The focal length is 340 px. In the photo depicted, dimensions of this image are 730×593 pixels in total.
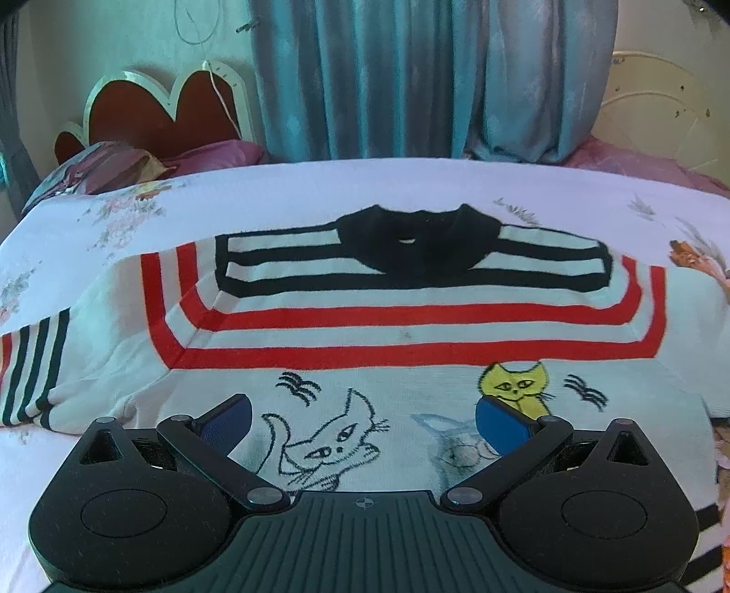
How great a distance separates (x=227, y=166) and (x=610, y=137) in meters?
1.733

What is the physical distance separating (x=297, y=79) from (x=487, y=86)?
0.749m

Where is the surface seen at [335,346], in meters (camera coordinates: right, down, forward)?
(-0.019, 0.021, 0.232)

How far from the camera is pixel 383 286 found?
26.8cm

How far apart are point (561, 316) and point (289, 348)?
205 millimetres

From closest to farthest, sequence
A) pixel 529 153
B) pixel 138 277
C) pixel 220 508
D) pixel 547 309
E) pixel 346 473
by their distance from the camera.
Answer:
pixel 220 508
pixel 346 473
pixel 547 309
pixel 138 277
pixel 529 153

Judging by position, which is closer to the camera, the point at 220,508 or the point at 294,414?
the point at 220,508

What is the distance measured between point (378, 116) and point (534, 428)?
56.07 inches

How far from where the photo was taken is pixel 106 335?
0.793 ft

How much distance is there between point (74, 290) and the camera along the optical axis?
0.305 meters

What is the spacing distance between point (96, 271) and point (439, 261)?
1.308ft

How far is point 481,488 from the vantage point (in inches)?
2.53

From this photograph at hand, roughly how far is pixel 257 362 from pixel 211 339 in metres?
0.047

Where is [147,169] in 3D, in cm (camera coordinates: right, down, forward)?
(-96.9, -65.2, 120.6)

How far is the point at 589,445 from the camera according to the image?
0.255 feet

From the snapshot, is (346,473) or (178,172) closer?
(346,473)

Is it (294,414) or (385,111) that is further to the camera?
(385,111)

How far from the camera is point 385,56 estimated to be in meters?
1.050

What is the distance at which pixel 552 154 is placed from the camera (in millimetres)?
1142

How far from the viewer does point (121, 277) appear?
0.264 meters

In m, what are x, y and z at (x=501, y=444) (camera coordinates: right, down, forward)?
(0.051, 0.048, 0.113)

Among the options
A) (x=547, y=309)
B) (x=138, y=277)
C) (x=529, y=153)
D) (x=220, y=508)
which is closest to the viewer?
(x=220, y=508)

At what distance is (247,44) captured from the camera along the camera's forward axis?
3.444ft
